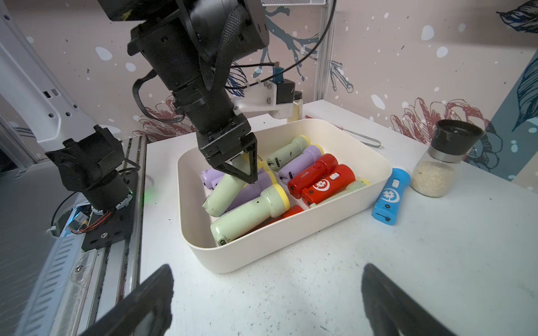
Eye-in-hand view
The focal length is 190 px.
### how much do we shift the wrist sideways to center the fingers on the box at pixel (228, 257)
(Unit: millimetres)
My estimate is 52mm left.

### What advance is still needed to bring the fingertips level with the box, in millimetres?
Roughly 109mm ahead of the tips.

